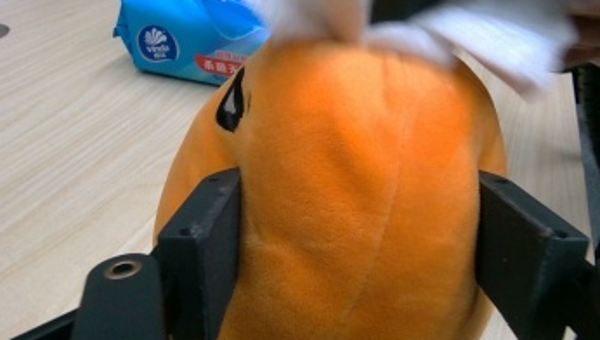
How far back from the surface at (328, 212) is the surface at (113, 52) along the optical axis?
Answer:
0.264 metres
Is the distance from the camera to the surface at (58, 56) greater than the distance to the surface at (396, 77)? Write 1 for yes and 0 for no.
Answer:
1
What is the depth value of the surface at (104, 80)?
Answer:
0.305 metres
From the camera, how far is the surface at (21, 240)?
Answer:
0.196 metres
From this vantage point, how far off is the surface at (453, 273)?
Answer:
0.077 metres
